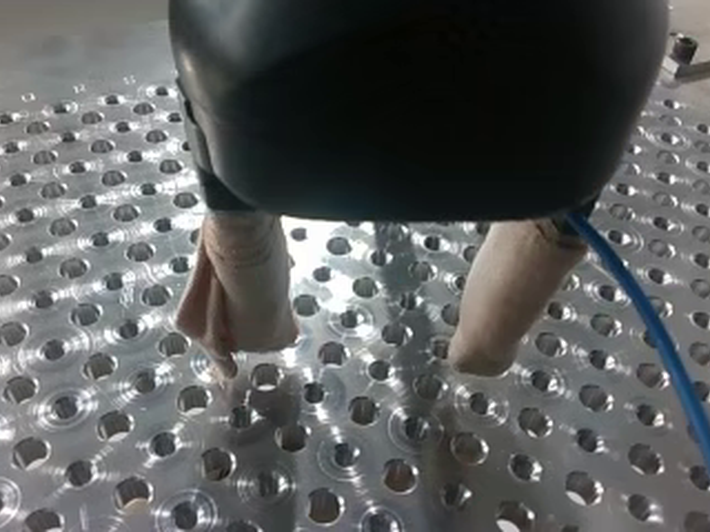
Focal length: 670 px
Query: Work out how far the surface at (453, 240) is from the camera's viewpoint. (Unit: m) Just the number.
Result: 0.227
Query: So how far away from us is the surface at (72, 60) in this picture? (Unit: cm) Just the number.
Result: 29.1
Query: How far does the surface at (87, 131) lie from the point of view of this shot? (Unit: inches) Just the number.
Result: 10.1
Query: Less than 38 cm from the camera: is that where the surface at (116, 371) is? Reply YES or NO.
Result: YES.
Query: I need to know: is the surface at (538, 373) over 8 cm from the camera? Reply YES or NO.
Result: YES.
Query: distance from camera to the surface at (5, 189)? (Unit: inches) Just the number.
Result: 9.0
